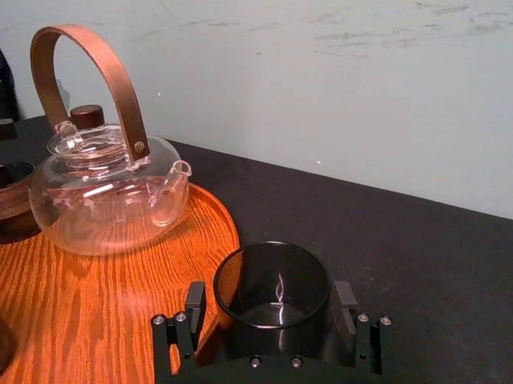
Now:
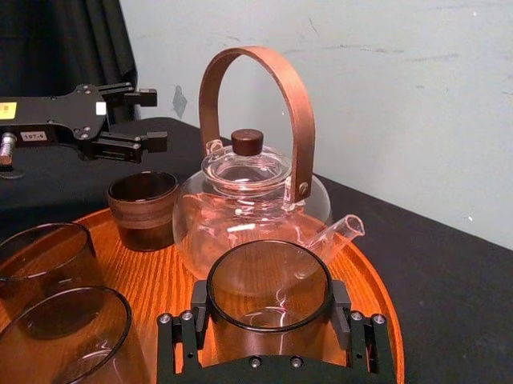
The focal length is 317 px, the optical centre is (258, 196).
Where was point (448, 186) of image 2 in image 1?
[297, 136]
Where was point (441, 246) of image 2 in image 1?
[294, 187]
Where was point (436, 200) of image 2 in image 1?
[292, 151]
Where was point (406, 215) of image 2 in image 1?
[270, 168]
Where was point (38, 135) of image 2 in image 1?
out of view
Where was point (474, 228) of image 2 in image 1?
[322, 169]
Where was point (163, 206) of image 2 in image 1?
[20, 192]
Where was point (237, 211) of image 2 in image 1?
[84, 179]
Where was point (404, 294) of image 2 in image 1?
[256, 229]
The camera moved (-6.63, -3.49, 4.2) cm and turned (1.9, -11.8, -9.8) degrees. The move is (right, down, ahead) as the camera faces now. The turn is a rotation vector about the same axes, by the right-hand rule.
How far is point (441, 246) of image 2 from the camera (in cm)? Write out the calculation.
Same point in image 1: (294, 187)
Lens distortion: small
Without the rotation = (294, 187) rotated by (-1.9, 11.8, 9.8) degrees = (363, 210)
Parallax in x = 363 - 441 = -78 px
Pixels from centre = 363 - 258 = 105 px
Depth = (focal length × move right - pixels from centre × move ahead) / parallax = (317 × (-6.63) - 105 × 4.2) / (-78) = (-2101.71 - 441) / (-78) = -2542.71 / (-78) = 32.6 cm
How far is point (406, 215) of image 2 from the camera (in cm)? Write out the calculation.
Same point in image 1: (270, 168)
Lens distortion: small
Without the rotation = (270, 168) rotated by (-1.9, 11.8, 9.8) degrees = (340, 186)
Parallax in x = 340 - 406 = -66 px
Pixels from centre = 340 - 258 = 82 px
Depth = (focal length × move right - pixels from centre × move ahead) / parallax = (317 × (-6.63) - 82 × 4.2) / (-66) = (-2101.71 - 344.4) / (-66) = -2446.11 / (-66) = 37.1 cm
